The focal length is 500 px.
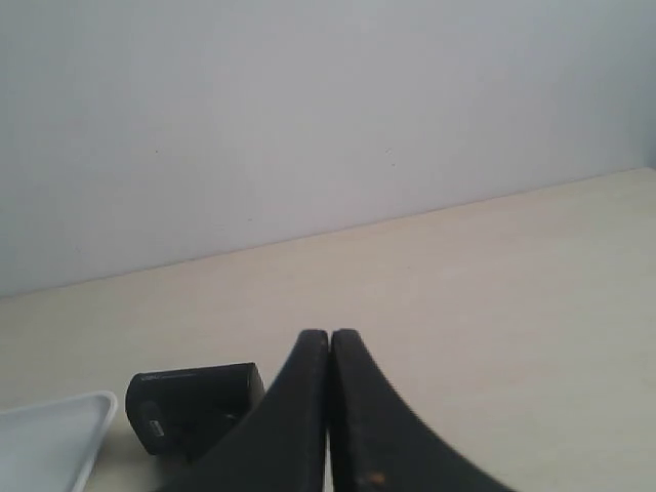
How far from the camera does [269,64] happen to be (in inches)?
22.64

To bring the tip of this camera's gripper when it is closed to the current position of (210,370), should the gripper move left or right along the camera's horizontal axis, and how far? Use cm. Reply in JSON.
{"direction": "left", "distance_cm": 8.5}

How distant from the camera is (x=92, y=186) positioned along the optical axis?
62.9cm

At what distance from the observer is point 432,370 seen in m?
0.42

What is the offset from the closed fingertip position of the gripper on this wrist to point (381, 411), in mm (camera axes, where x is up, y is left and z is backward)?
(2, -9, 39)

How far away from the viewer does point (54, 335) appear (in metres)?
0.61

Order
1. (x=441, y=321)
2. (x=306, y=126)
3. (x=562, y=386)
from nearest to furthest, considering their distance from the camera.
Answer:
(x=562, y=386)
(x=441, y=321)
(x=306, y=126)

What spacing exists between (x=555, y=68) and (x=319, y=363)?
1.994 feet

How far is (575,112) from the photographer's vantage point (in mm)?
629

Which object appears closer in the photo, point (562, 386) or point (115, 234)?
point (562, 386)

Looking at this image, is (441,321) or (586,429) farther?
(441,321)

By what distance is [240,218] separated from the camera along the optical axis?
2.188 feet

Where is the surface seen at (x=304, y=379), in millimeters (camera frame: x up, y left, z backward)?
(-28, 4, -91)

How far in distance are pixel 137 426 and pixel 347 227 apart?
38.1 cm

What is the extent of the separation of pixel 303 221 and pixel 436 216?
0.18 m

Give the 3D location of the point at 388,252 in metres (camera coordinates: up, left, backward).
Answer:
(-0.034, -0.076, -0.615)

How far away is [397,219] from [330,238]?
0.310ft

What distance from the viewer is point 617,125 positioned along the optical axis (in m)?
0.64

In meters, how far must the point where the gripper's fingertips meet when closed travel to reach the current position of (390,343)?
0.36

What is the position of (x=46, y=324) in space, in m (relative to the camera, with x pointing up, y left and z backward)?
(-0.125, 0.351, -0.639)

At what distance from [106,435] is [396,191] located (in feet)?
1.40

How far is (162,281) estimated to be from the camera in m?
0.67

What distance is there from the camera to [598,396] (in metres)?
0.36

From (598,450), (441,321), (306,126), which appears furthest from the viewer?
(306,126)

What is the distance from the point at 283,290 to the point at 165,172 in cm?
20.9

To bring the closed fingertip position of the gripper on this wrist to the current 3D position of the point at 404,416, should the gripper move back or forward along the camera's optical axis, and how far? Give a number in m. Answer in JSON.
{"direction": "back", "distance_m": 0.040}

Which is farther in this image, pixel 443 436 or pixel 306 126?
pixel 306 126
